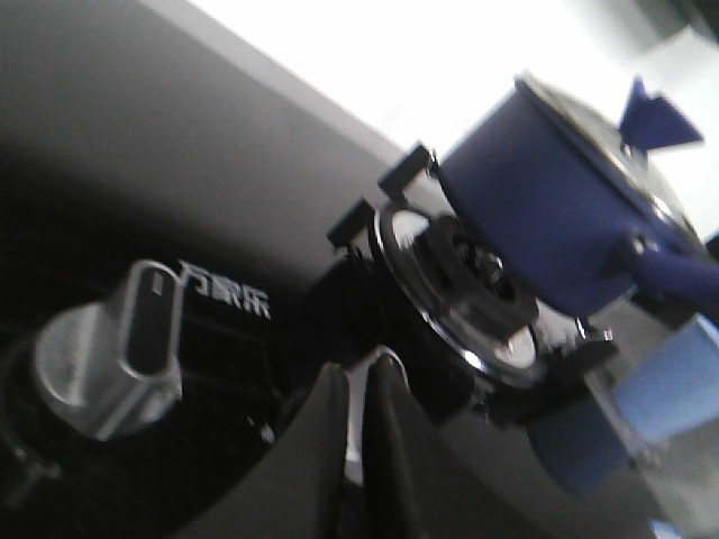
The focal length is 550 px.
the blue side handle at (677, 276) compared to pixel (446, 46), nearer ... The blue side handle at (677, 276)
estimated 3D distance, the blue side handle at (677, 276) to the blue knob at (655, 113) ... 11.2 centimeters
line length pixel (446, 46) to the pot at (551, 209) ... 32.9 centimeters
